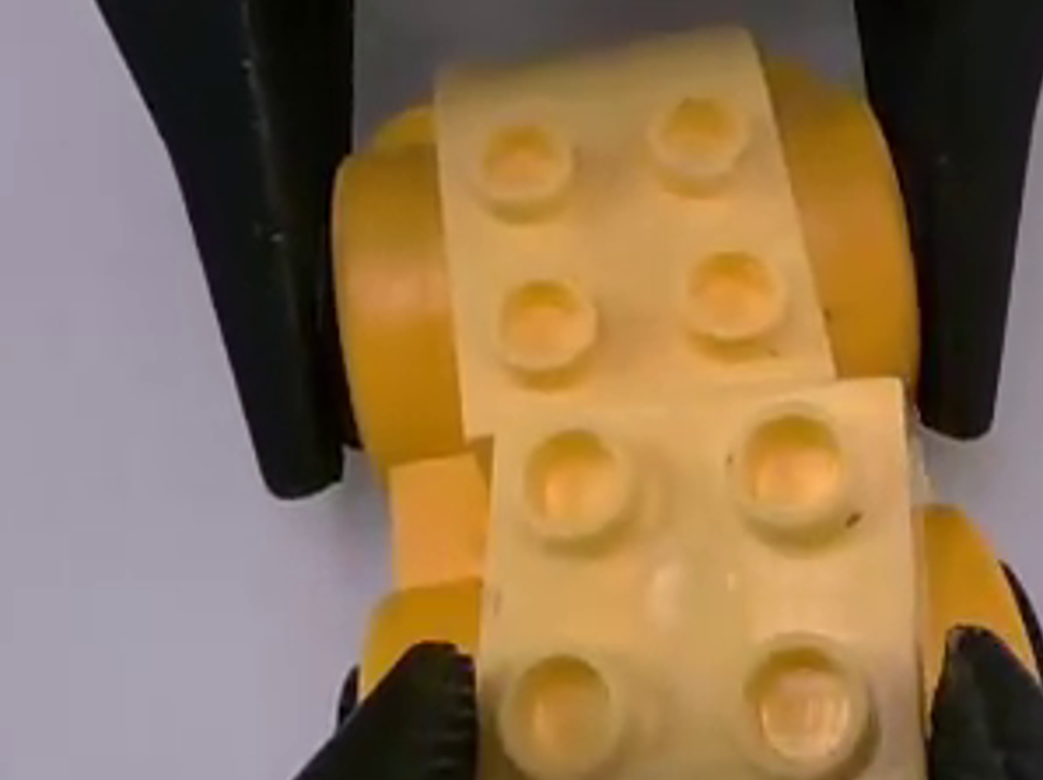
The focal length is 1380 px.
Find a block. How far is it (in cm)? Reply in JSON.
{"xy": [628, 264], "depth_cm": 12.0}
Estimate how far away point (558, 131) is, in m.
0.124
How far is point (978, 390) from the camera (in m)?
0.133
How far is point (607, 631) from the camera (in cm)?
9.9
